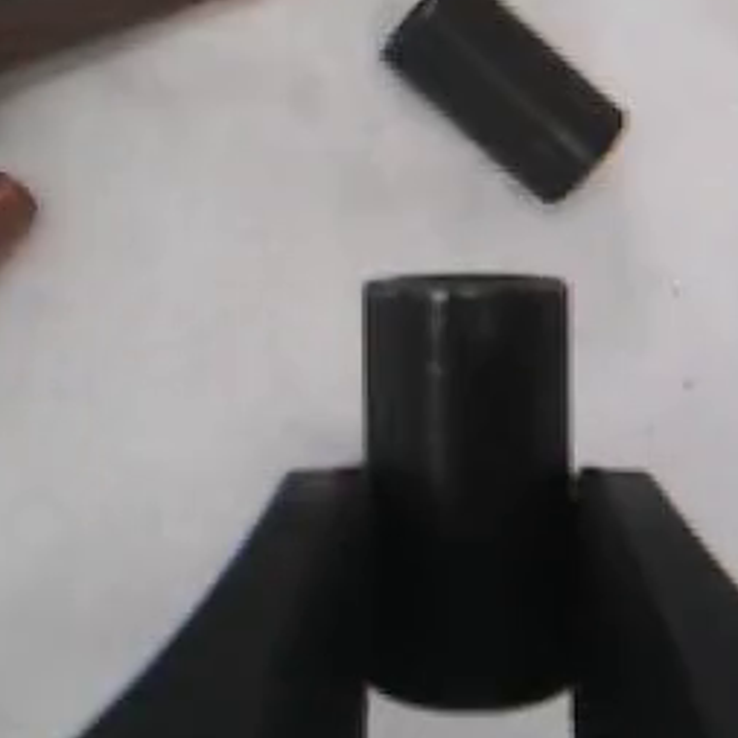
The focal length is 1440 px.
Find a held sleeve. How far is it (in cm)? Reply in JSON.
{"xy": [465, 436], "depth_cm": 10.6}
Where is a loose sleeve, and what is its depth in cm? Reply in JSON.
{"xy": [506, 83], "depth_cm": 21.3}
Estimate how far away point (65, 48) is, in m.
0.20
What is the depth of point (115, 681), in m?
0.19
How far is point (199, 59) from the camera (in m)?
0.21
